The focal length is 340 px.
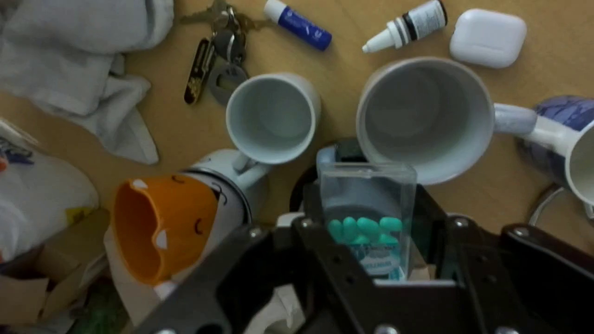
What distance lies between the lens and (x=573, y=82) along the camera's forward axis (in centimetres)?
31.9

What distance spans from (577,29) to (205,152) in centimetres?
38.6

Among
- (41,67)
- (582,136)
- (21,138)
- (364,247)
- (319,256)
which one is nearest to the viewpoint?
(319,256)

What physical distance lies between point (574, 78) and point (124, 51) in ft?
1.423

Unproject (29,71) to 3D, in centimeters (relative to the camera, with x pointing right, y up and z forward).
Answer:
(-24.5, 8.8, 30.9)

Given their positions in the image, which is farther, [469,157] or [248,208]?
[248,208]

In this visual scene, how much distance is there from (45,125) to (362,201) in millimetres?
432

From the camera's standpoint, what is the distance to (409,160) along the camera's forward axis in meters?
0.278

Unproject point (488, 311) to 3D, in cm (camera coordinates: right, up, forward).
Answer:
(4.1, -3.1, 7.5)

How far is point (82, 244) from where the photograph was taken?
1.255ft

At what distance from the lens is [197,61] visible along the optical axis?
35.7 centimetres

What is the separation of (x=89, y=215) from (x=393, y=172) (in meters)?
0.406

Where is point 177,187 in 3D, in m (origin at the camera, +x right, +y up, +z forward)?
(-0.096, -0.015, 0.269)

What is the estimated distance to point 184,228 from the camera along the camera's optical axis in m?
0.255

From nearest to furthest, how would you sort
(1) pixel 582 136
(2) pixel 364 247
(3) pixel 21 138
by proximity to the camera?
1. (2) pixel 364 247
2. (1) pixel 582 136
3. (3) pixel 21 138

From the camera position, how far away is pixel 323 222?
13.0 centimetres

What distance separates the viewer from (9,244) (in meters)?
0.328

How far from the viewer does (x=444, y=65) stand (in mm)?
228

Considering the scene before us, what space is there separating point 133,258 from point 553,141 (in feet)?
1.172

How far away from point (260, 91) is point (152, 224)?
0.161 m

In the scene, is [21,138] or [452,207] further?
[21,138]

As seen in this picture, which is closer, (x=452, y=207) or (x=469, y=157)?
(x=469, y=157)

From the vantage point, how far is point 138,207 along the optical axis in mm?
301
